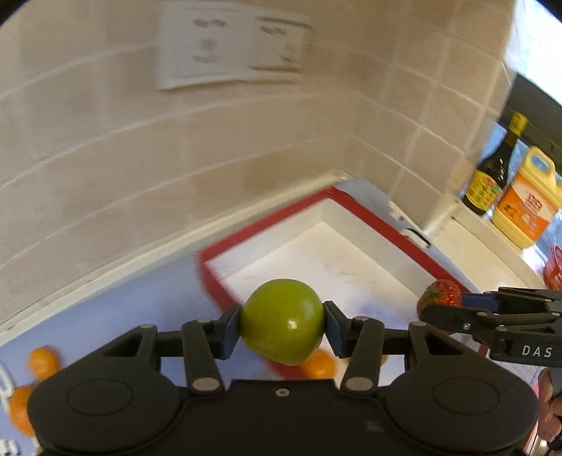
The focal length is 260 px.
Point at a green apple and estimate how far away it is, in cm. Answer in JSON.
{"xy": [282, 321], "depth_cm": 12.2}
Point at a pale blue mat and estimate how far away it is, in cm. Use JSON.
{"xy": [116, 309], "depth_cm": 25.1}
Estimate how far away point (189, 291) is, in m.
0.29
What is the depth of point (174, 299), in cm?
28.0
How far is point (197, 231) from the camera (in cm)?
33.4
